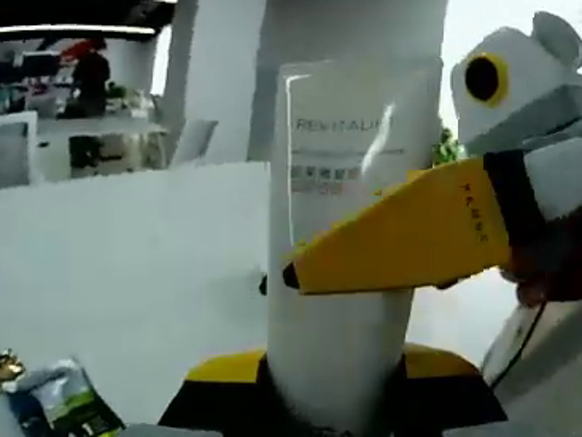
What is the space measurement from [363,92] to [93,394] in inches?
15.22

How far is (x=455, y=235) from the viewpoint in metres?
0.07

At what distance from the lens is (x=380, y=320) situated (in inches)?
3.22

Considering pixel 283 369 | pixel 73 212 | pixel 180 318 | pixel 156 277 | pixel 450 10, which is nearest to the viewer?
pixel 283 369

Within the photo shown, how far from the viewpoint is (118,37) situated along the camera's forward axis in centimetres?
456.8

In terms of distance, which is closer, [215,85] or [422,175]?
[422,175]

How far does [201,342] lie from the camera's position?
403 mm

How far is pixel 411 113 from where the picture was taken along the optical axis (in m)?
0.07

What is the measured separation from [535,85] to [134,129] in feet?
9.09

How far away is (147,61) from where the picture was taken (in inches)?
197.90

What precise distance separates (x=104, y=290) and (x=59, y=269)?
0.401 feet

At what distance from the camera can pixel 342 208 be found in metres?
0.07

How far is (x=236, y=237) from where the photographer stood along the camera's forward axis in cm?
71.7

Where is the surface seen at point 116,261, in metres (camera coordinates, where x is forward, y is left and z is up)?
(0.560, 0.322, -0.082)

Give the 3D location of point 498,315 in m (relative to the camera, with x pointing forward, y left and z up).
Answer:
(0.472, -0.340, -0.171)

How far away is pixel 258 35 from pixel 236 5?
39.5 centimetres

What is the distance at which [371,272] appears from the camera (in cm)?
6.8

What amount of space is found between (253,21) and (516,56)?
131.14 inches

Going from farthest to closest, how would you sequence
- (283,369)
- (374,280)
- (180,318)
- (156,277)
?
(156,277) → (180,318) → (283,369) → (374,280)

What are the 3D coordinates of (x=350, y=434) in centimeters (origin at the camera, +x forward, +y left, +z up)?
(8.2, -1.5, -6.3)

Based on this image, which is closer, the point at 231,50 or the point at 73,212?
the point at 73,212

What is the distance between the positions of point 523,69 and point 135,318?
49.5 centimetres
